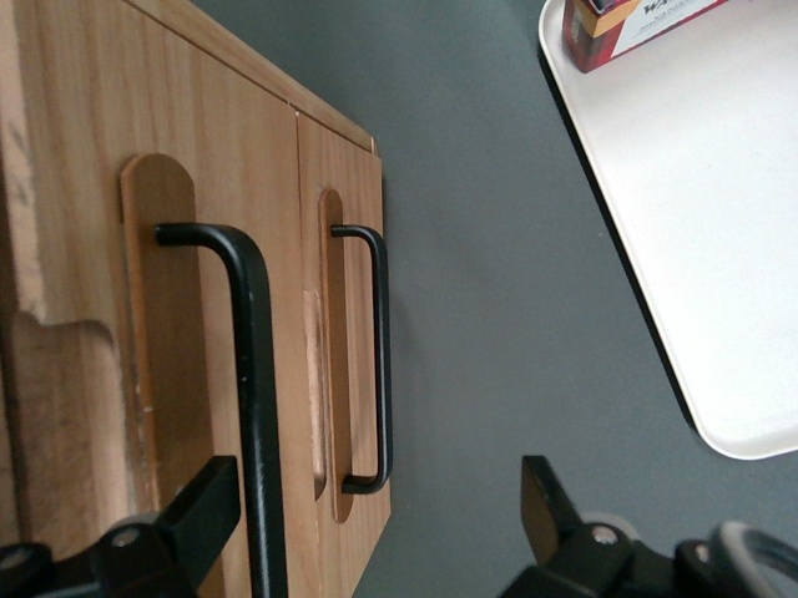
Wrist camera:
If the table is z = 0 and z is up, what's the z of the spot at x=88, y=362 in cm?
~29.9 cm
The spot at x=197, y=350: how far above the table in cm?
~26.5 cm
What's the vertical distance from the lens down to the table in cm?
~40.2 cm
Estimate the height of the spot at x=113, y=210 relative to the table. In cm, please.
~29.1 cm
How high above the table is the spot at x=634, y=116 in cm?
~0.0 cm
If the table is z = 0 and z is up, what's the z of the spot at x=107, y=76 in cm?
~28.7 cm
